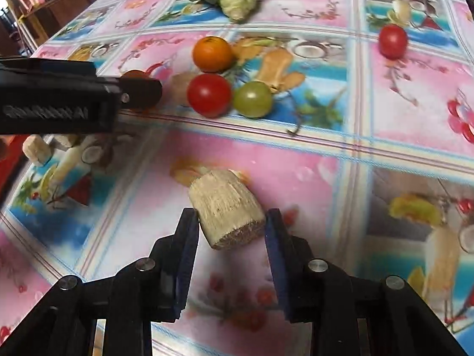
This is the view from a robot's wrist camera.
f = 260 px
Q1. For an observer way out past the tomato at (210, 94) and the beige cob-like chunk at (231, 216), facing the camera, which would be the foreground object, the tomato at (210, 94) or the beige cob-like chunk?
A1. The tomato.

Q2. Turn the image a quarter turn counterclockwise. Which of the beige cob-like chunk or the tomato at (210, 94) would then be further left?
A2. The tomato.

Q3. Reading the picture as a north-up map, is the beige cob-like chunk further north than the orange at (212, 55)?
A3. No.

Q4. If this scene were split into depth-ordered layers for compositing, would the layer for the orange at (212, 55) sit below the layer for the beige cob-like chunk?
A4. Yes.

